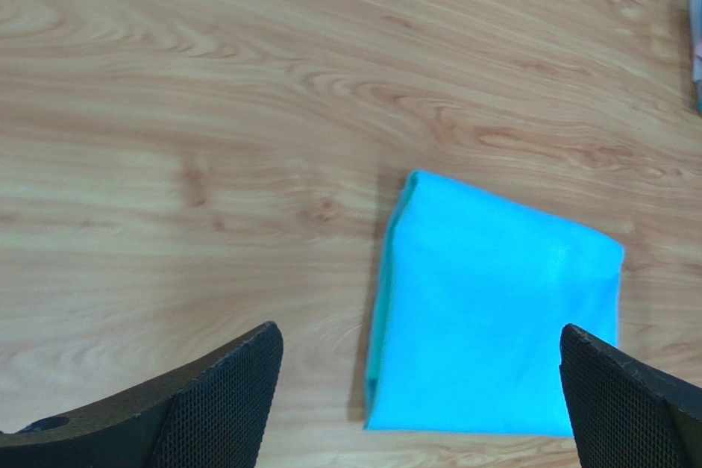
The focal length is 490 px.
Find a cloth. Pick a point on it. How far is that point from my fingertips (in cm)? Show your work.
Where the fingertips would meet: at (419, 335), depth ~ 14.9 cm
Cloth: at (500, 273), depth ~ 40.6 cm
Forward = object depth - fingertip depth = 40.6 - 14.9 = 25.7 cm
Right of the fingertips ~ 6.6 cm
Down from the fingertips ~ -1.9 cm
Distance = sqrt(forward**2 + right**2 + down**2) = sqrt(25.7**2 + 6.6**2 + (-1.9)**2) = 26.6 cm
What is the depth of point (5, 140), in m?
0.277
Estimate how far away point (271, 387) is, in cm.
13.9
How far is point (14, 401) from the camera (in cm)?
27.1
